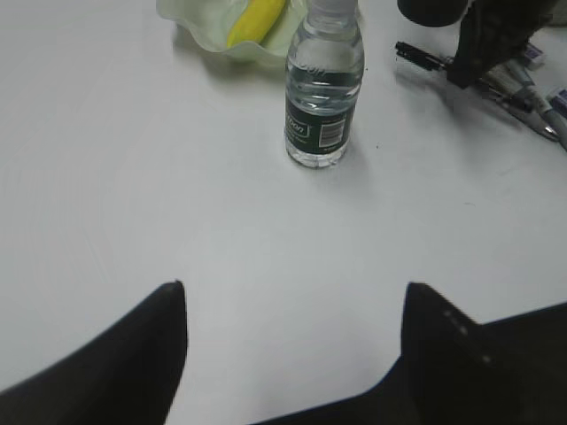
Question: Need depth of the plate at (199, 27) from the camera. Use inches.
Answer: 18.8

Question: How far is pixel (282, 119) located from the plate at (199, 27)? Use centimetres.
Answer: 15.0

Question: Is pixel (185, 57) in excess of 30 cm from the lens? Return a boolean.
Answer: True

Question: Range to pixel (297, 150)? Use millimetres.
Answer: 377

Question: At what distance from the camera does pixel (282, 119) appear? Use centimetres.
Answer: 42.9

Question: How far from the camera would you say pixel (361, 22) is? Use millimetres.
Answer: 502

